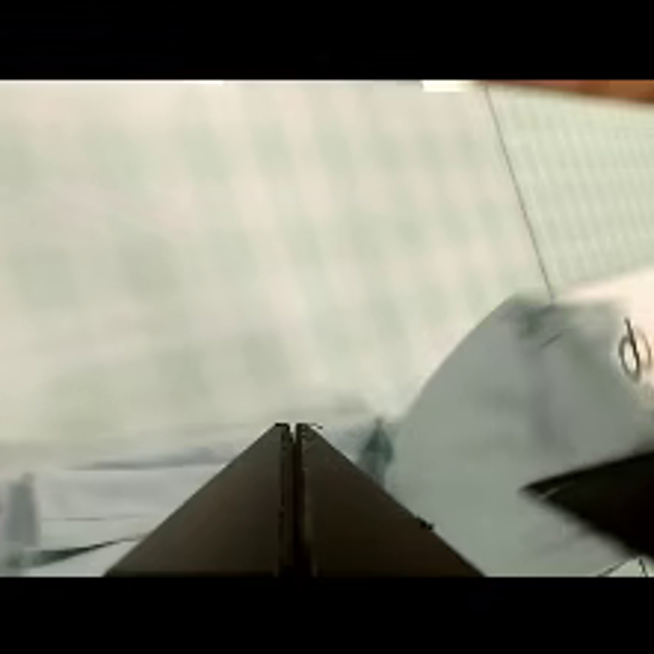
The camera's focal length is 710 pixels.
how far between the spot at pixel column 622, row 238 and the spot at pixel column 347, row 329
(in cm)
Estimated: 62.7 cm.
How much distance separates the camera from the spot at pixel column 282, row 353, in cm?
It's roughly 55.7 cm from the lens.
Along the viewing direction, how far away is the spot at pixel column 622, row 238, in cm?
106.3 cm, roughly.
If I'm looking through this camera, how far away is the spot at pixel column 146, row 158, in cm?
The camera is 51.0 cm from the spot at pixel column 146, row 158.
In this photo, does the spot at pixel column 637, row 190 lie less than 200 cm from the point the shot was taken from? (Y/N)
Y
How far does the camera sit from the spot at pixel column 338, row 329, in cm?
The spot at pixel column 338, row 329 sits about 60.6 cm away.
